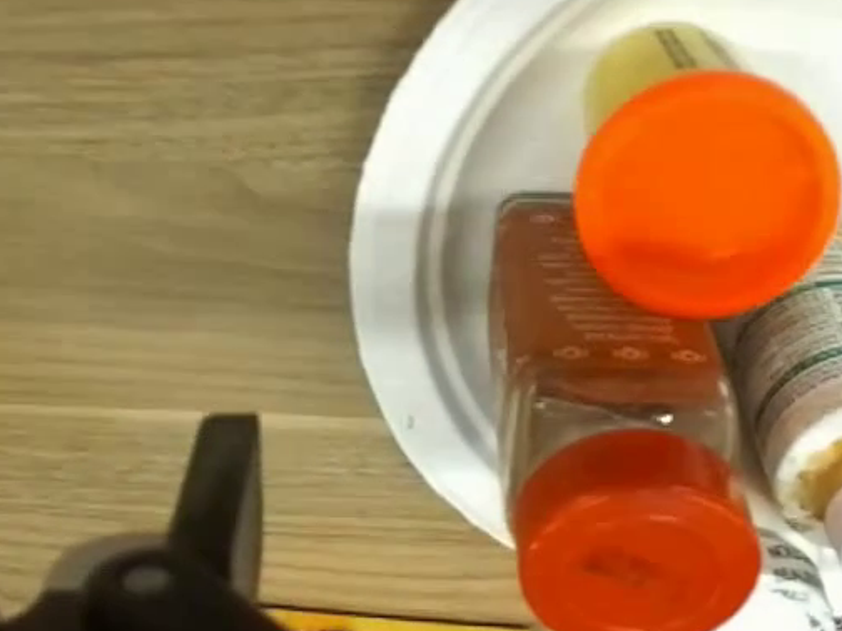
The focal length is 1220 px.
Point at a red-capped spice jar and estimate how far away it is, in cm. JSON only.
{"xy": [634, 530], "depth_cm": 21.6}
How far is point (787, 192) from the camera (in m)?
0.238
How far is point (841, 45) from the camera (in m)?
0.277
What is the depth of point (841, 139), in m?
0.289
